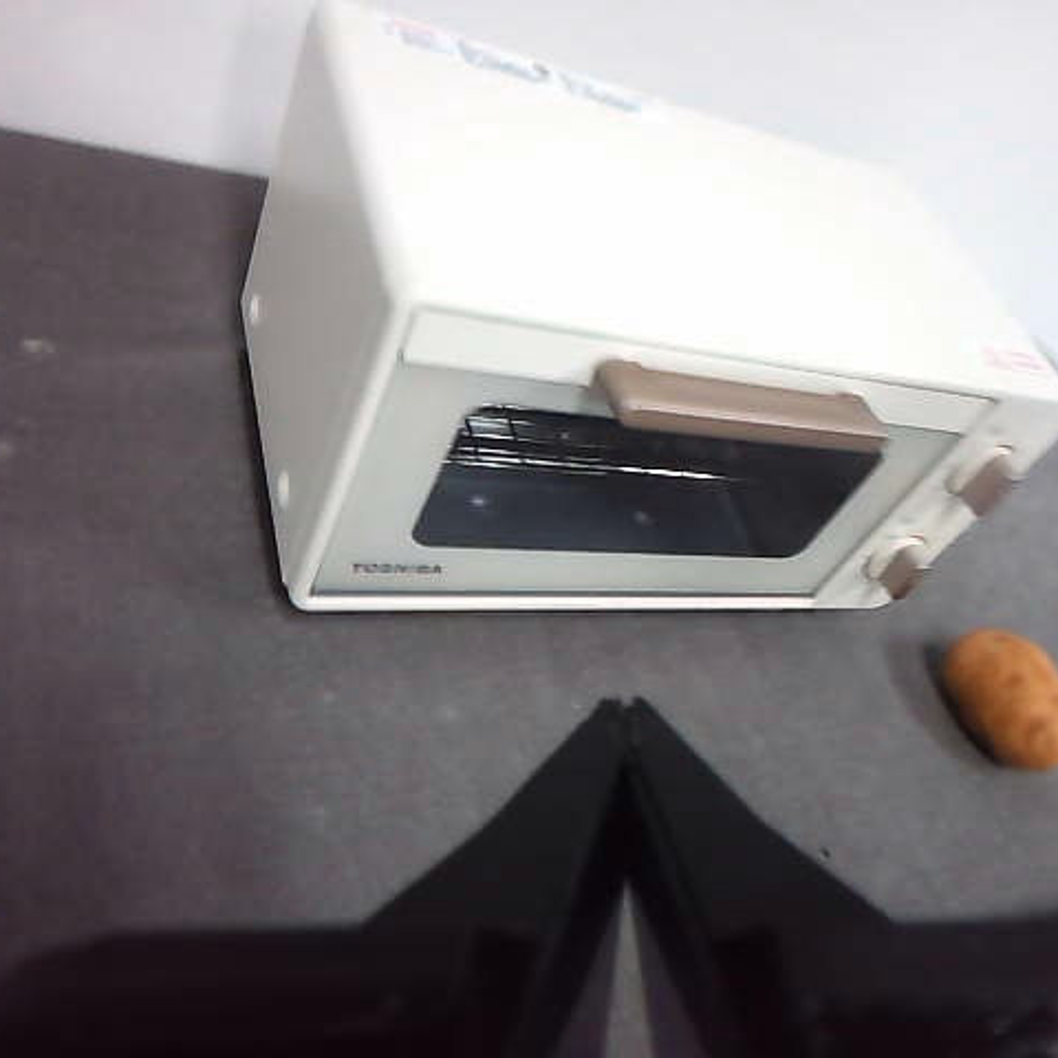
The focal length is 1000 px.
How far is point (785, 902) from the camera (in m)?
0.080
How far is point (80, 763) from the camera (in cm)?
38.4
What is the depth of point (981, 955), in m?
0.055
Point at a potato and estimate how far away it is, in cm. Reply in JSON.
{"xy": [1015, 697], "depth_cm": 58.5}
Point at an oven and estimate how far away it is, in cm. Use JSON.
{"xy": [629, 375], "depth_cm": 36.8}
